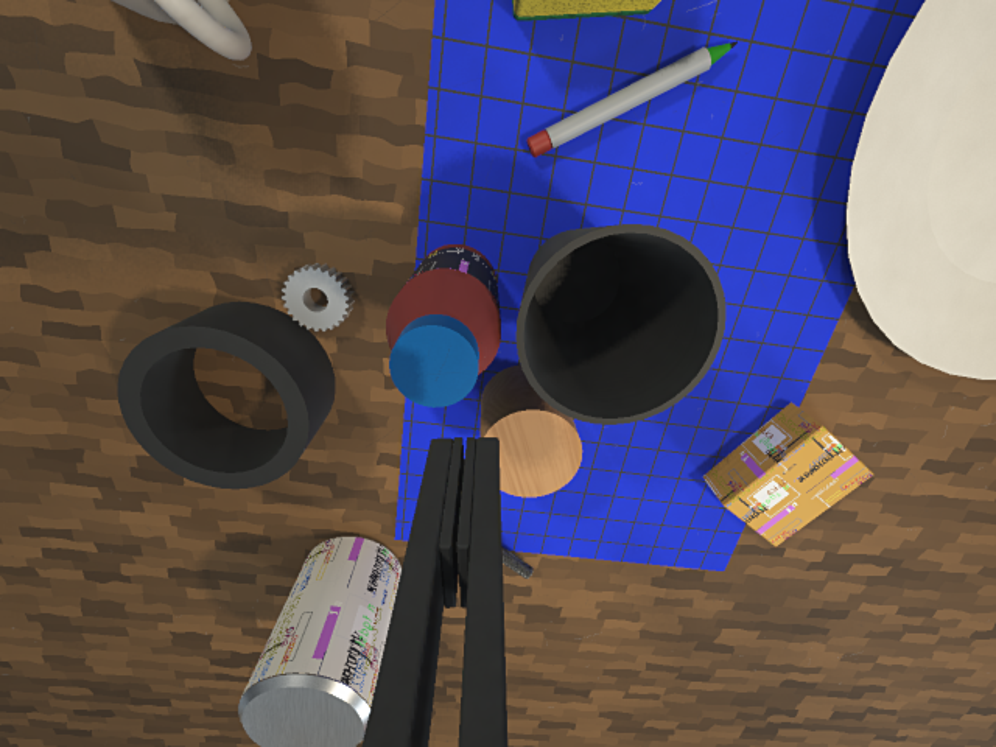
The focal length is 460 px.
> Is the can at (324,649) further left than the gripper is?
Yes.
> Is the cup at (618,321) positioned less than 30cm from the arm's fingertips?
Yes.
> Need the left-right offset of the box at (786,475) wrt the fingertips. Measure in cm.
Right: 19.1cm.
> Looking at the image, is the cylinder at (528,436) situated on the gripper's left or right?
Right.
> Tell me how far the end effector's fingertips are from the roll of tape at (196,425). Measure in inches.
9.2in.
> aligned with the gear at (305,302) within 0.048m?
No.
